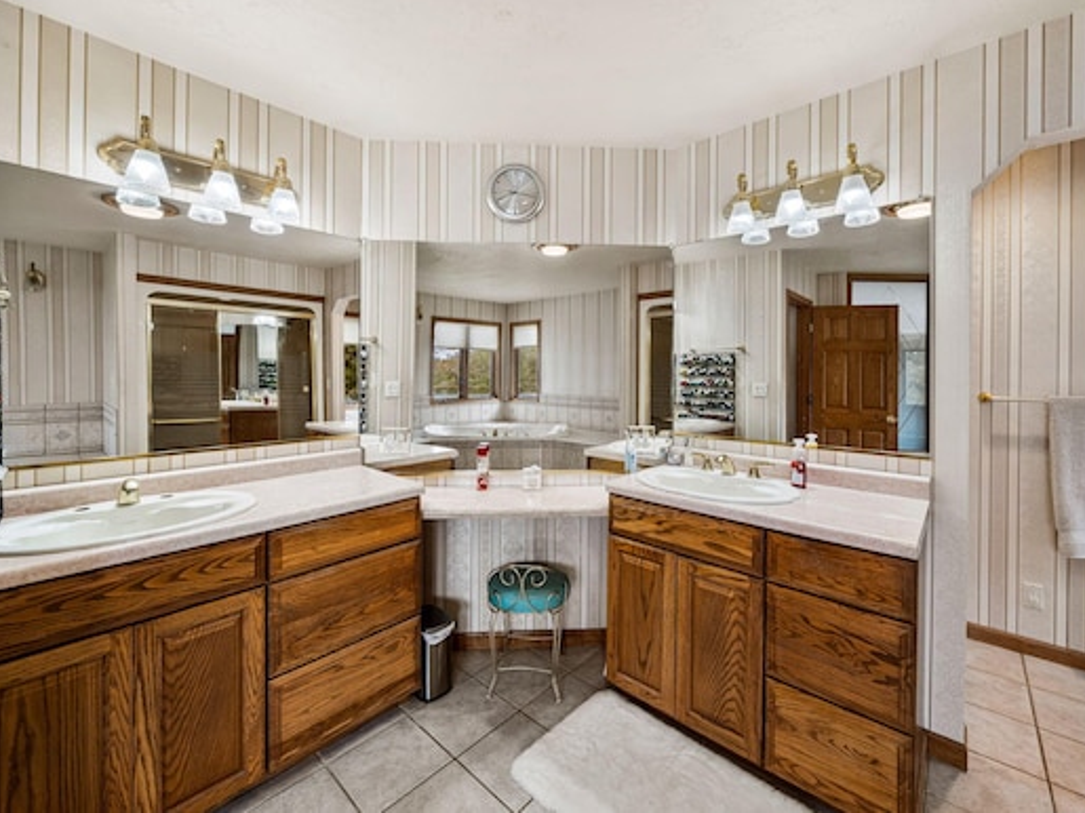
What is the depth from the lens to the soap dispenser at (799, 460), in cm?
193.5
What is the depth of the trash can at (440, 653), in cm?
197.7
